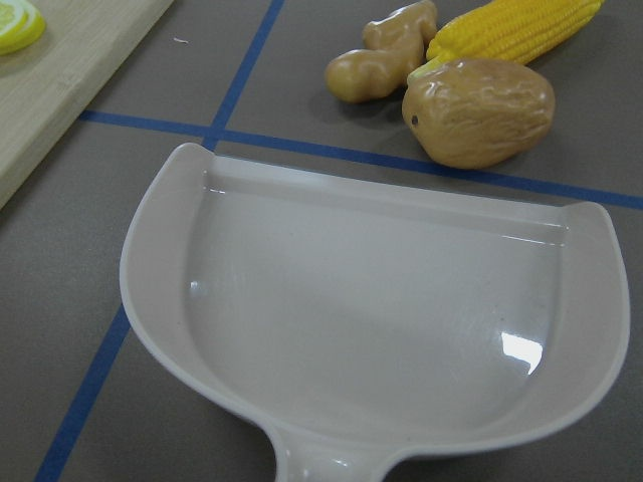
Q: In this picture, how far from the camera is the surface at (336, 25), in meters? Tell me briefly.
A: The estimated depth of the surface at (336, 25) from the camera is 0.380 m.
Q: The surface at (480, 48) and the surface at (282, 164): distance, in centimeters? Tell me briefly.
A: The estimated distance from the surface at (282, 164) to the surface at (480, 48) is 14.5 cm.
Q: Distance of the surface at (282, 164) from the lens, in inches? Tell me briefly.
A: The camera sees the surface at (282, 164) at a depth of 11.7 in.
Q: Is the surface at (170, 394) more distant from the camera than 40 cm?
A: No
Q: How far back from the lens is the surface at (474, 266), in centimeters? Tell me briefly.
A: The z-distance from the camera to the surface at (474, 266) is 25.3 cm.
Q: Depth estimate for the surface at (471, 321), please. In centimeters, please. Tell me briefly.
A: The estimated depth of the surface at (471, 321) from the camera is 23.5 cm.
